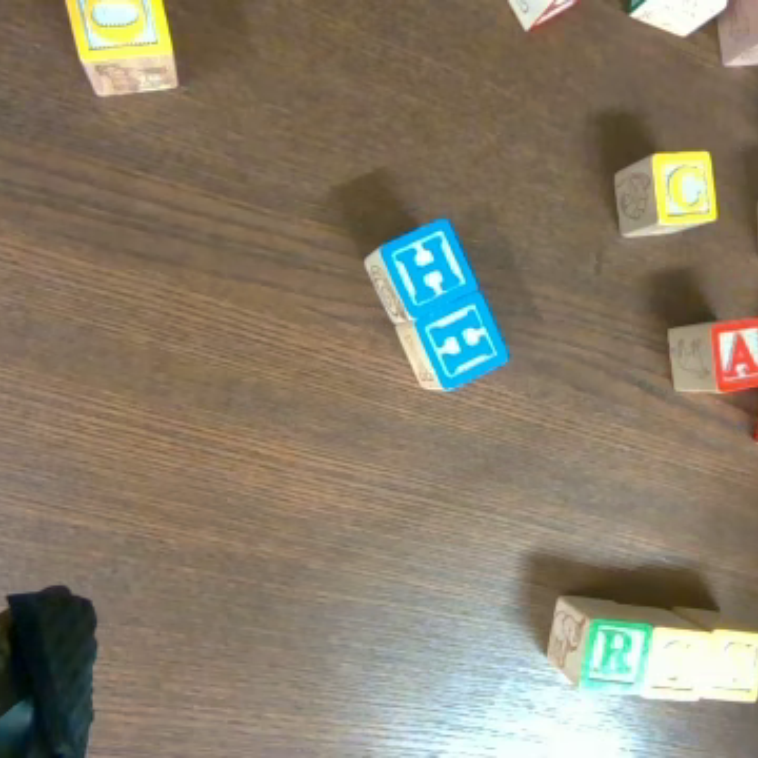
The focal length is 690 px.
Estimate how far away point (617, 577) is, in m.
0.319
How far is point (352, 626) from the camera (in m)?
0.283
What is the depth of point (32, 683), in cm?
8.1
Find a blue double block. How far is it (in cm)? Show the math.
Location: (426, 264)
Endpoints: (412, 232), (478, 377)
Span in the image = √((478 - 412)² + (377 - 232)²) = 159 px
Actual span ≈ 6.1 cm
Distance = focal length × actual span / span in the image = 690 × 6.1 / 159 = 26.5 cm
